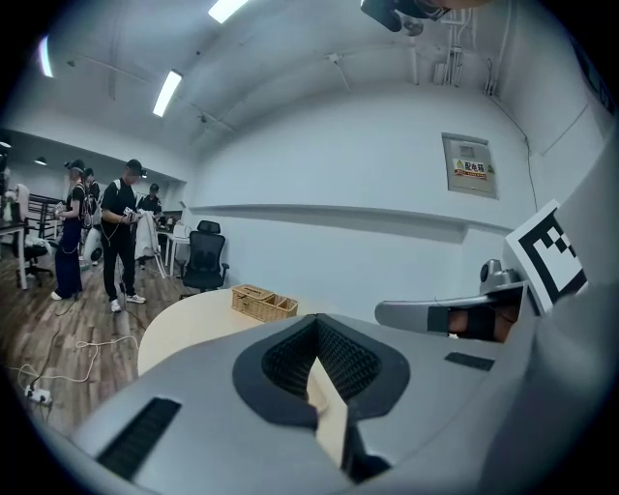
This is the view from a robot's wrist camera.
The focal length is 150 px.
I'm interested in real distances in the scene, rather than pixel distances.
[INFO] distance from pixel [227, 183] to pixel [335, 130]: 1.76 m
[INFO] depth reading for pixel [335, 130]: 1.23 m
[INFO] lens-to-pixel [227, 183] distance: 2.03 m
[INFO] deeper of pixel [224, 248] and pixel [263, 234]: Pixel [224, 248]
[INFO] camera depth of pixel [243, 265]: 1.86 m
[INFO] less depth (pixel [380, 144] vs pixel [279, 278]): Pixel [380, 144]
[INFO] range pixel [224, 248] to pixel [380, 144]: 2.40 m
